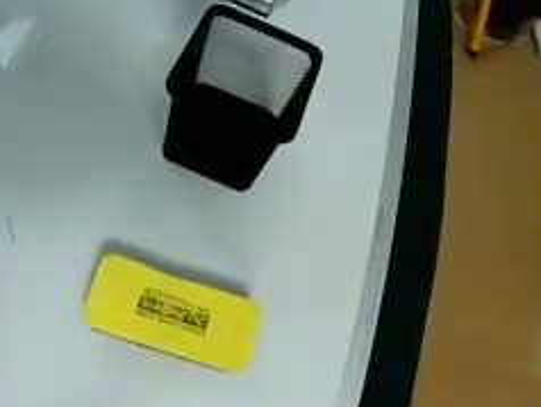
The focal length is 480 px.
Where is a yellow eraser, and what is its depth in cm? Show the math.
Position in the image: (178, 317)
Opposite edges: (92, 287), (254, 341)
Span in pixels = √((254 − 92)² + (341 − 287)²) = 171 px
Real span ≈ 10.8 cm
Distance from the camera = focal length × real span ÷ span in pixels = 480 × 10.8 ÷ 171 = 30.3 cm
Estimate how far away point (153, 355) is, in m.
0.310
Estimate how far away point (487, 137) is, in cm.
147.8
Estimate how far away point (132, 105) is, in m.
0.355
